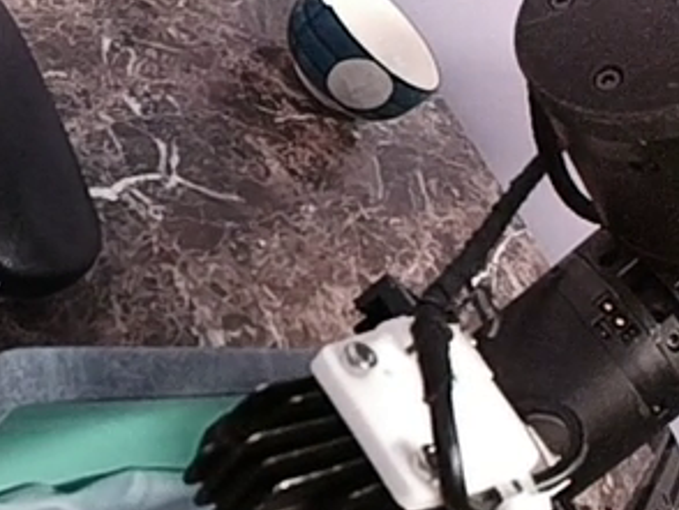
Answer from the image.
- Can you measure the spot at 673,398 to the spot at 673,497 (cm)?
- 54.2 cm
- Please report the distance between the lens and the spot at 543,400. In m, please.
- 0.199 m
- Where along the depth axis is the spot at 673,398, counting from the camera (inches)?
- 7.8 in
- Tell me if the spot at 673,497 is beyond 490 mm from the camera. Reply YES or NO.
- YES
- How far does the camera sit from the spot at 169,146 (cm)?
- 40.8 cm
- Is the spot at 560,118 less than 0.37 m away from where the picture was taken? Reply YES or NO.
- YES
